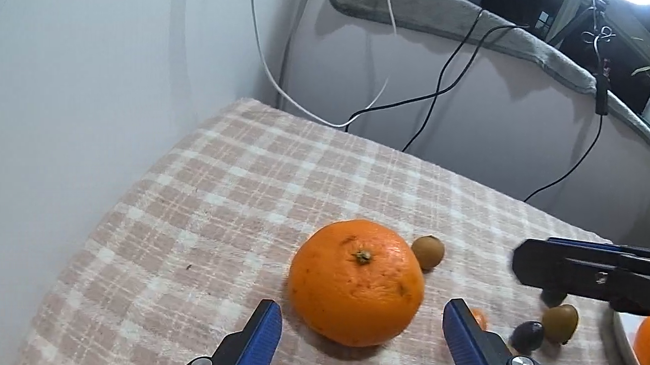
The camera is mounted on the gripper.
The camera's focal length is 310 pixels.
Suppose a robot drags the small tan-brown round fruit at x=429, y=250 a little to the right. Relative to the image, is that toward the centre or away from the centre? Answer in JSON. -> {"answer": "away from the centre"}
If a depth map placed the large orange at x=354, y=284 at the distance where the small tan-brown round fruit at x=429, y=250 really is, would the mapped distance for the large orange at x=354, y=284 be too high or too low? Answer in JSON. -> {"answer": "too high"}
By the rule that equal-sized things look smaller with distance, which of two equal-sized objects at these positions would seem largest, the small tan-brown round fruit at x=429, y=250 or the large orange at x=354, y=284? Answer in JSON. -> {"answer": "the large orange"}
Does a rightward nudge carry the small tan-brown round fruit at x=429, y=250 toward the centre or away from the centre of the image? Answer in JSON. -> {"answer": "away from the centre"}
